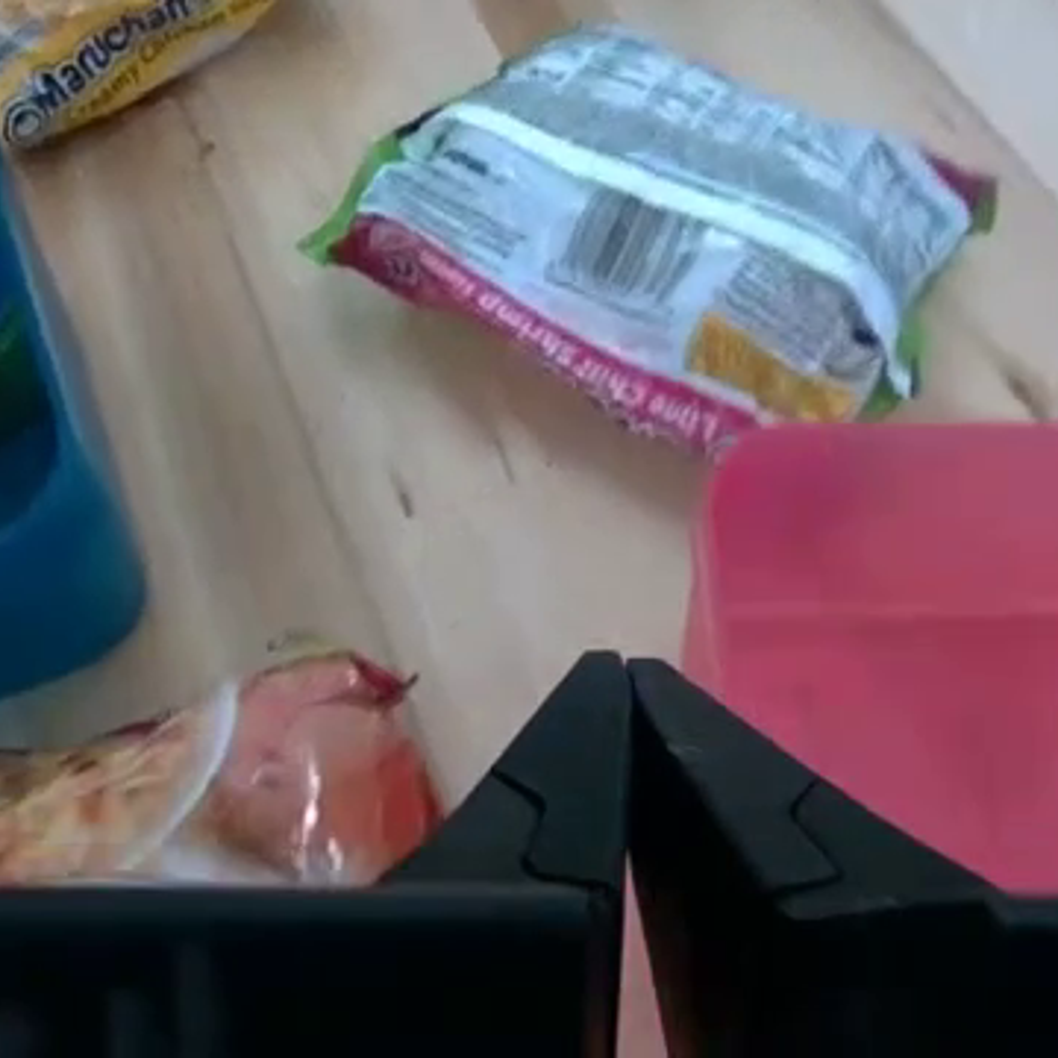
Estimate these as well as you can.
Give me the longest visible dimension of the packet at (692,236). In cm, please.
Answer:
Around 13.6 centimeters
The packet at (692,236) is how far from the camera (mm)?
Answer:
Around 217 millimeters
